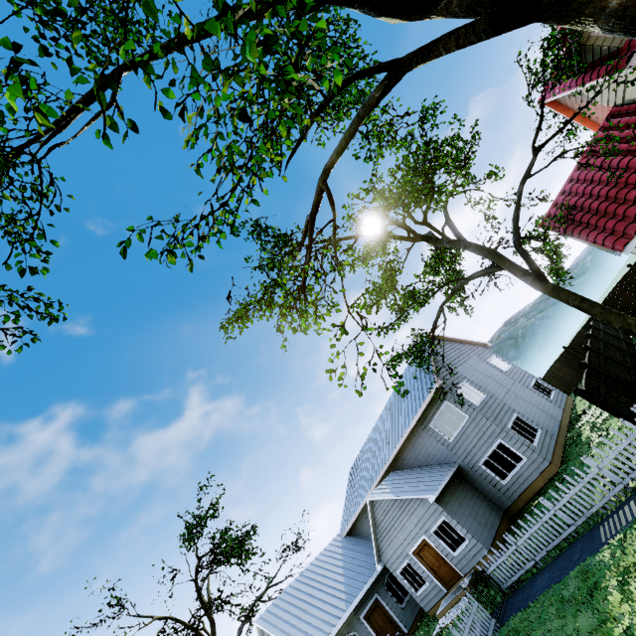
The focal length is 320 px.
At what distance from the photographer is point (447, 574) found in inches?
615

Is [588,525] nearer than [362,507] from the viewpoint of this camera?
Yes

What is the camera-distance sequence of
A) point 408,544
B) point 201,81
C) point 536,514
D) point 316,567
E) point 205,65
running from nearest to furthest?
point 201,81 < point 205,65 < point 536,514 < point 408,544 < point 316,567

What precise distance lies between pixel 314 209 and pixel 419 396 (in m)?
12.7

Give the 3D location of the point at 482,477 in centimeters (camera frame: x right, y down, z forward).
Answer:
(869, 842, 1680)

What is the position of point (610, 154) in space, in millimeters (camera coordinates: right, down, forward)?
(10914, -6096, 11859)

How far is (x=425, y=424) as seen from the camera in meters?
18.5

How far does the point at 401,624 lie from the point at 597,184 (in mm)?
24119

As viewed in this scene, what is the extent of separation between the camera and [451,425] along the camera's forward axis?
17.6m

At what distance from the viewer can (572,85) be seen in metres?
12.7

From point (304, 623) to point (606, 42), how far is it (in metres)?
28.5

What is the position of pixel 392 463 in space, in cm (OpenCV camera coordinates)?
(476, 936, 2045)

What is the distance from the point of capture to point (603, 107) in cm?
1411

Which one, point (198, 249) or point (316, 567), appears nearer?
point (198, 249)

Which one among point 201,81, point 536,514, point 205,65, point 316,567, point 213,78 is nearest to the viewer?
point 201,81

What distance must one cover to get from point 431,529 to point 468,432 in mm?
5111

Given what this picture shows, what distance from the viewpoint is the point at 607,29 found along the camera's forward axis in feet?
18.9

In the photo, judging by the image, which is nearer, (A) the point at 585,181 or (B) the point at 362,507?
(A) the point at 585,181

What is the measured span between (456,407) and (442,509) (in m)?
4.97

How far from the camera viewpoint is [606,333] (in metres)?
17.9

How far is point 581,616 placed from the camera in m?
7.16

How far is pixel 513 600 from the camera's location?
34.5 ft

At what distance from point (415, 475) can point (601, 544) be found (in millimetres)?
10554
